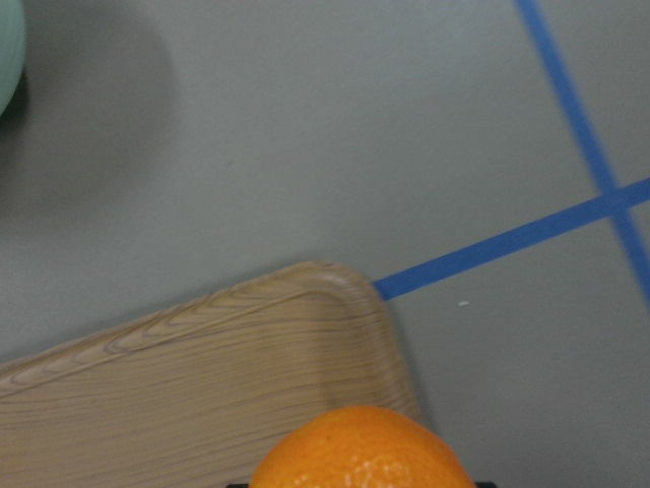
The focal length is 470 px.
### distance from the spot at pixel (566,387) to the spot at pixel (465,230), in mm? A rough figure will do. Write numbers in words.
Eighty millimetres

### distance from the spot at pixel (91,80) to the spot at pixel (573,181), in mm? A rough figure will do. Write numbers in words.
Two hundred thirty-seven millimetres

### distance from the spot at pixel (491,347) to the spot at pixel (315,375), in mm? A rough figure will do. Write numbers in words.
Seventy-eight millimetres

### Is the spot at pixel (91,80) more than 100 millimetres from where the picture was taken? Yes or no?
Yes

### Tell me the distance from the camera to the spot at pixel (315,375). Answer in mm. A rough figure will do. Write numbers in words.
Two hundred millimetres

